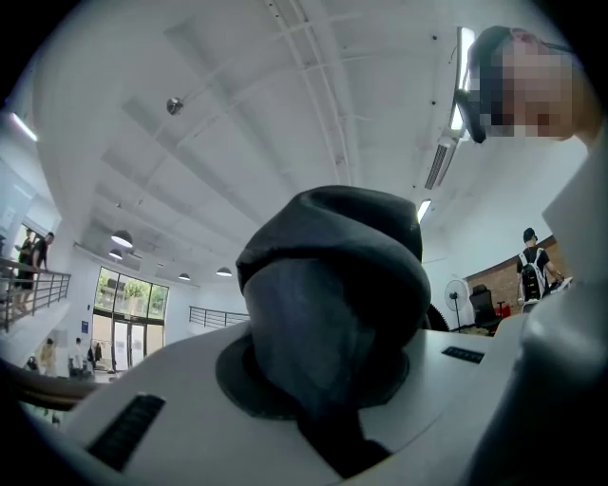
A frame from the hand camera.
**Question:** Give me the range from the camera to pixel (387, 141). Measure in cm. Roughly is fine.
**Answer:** Its depth is about 175 centimeters.

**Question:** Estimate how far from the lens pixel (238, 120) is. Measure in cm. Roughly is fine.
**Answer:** Roughly 155 centimeters.

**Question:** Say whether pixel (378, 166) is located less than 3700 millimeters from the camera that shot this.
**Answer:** Yes.

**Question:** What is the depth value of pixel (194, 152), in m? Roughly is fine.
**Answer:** That's 1.93 meters.

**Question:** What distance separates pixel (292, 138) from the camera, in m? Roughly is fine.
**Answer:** Looks like 1.93 meters.

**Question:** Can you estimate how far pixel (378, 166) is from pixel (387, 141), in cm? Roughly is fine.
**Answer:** Close to 49 centimeters.

